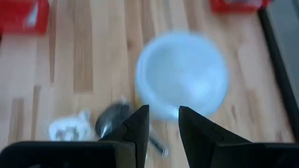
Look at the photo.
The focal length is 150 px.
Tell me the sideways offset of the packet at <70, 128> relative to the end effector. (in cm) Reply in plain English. The side offset from the fingertips to the packet at <70, 128> works out to 16.8 cm to the left.
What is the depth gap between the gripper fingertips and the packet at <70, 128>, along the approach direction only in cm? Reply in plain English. Measured along the approach axis, the fingertips are short of the packet at <70, 128> by 15.2 cm.
